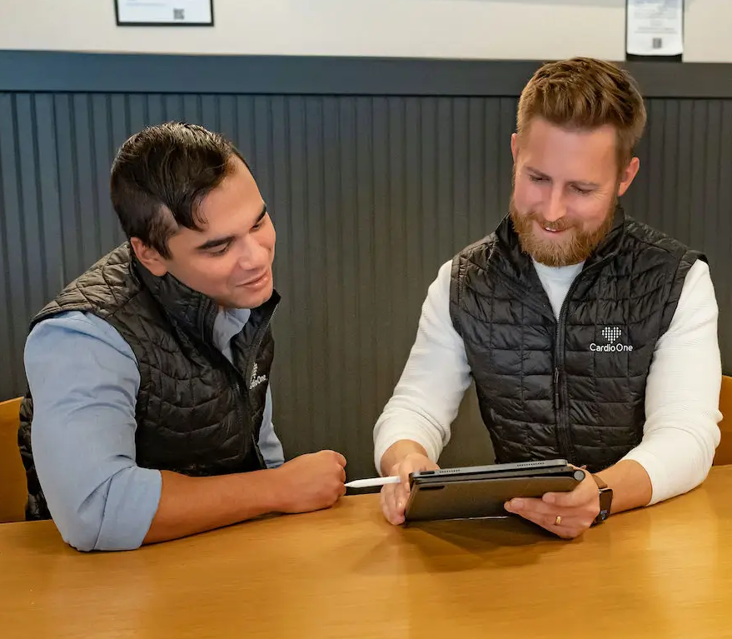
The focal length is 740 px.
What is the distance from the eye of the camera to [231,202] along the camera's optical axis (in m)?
1.24

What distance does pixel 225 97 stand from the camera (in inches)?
81.6

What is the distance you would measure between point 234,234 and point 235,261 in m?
0.05

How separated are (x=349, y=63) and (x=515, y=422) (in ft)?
3.74

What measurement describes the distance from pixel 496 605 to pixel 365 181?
1.49m

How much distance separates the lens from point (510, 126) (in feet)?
7.35

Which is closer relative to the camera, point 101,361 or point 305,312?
point 101,361

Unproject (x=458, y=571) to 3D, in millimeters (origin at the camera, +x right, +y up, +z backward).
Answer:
(126, -344, -1006)

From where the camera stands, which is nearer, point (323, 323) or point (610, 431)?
point (610, 431)

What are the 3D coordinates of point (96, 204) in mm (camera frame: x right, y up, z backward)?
(-756, 322, -2056)

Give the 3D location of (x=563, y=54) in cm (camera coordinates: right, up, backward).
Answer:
(61, 81, -226)

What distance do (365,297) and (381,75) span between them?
65 cm

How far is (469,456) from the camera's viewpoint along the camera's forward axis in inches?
92.5

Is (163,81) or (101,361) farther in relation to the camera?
(163,81)

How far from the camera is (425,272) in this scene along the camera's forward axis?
89.1 inches

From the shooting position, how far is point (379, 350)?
2272 millimetres

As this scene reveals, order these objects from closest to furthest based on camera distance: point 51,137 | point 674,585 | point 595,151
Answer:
point 674,585 < point 595,151 < point 51,137

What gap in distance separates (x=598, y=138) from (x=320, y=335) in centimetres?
108

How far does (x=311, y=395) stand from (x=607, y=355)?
100 centimetres

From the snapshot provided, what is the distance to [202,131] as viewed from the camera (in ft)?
4.18

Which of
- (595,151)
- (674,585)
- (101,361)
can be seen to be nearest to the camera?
(674,585)

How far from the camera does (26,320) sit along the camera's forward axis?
2.06 meters

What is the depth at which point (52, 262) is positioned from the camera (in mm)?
2056
